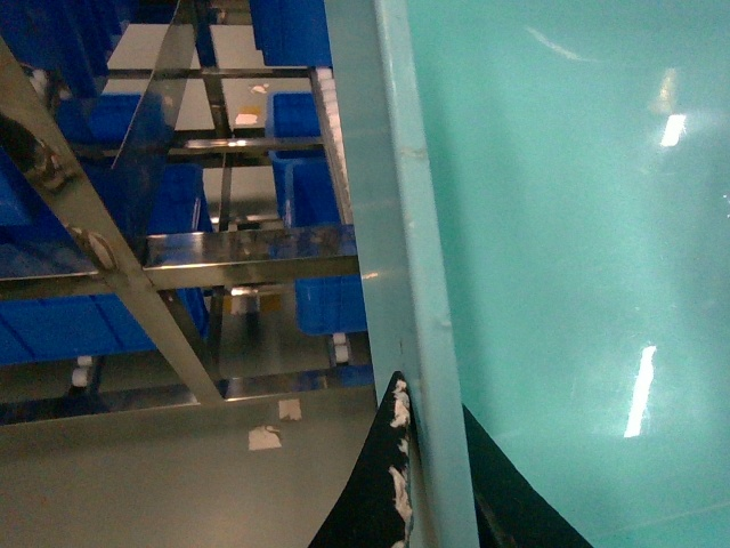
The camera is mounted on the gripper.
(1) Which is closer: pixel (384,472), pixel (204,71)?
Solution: pixel (384,472)
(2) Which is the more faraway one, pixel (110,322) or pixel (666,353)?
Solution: pixel (110,322)
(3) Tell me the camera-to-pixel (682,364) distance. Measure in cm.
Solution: approximately 18.0 cm
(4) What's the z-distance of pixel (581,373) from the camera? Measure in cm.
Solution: approximately 17.2 cm
